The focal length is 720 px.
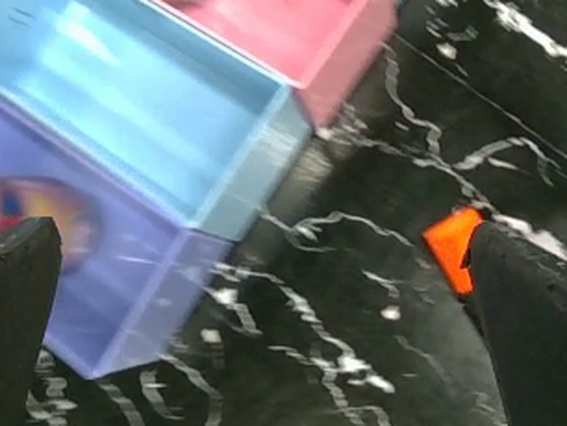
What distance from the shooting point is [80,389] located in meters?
0.376

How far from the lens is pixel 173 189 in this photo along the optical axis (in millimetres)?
380

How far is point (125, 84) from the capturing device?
39.5cm

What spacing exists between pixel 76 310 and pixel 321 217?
0.132 m

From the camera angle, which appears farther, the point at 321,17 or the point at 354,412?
the point at 321,17

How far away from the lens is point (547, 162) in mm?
352

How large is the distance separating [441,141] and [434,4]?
7.5 centimetres

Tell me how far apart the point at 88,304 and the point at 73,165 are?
7.5cm

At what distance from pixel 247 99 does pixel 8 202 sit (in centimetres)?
13.5

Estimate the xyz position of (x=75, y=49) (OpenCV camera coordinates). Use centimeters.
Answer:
(-11.9, -9.4, 40.4)

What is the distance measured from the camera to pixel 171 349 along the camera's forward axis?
0.371 m

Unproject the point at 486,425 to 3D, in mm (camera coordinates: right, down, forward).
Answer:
(92, 96, 338)

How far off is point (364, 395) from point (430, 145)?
126mm

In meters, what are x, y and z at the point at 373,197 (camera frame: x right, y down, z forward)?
(0.045, -0.008, 0.364)

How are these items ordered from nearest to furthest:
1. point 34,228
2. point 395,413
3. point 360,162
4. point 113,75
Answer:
point 34,228
point 395,413
point 360,162
point 113,75

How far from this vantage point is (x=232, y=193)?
322mm

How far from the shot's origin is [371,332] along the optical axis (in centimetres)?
35.4

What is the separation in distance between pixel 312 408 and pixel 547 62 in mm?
207

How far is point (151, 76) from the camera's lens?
393 millimetres

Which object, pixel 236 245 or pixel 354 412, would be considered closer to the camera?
pixel 354 412

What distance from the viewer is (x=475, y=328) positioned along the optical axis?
34.5cm

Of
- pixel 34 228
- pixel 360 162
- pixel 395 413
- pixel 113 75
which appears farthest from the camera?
pixel 113 75

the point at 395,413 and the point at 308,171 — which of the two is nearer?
the point at 395,413
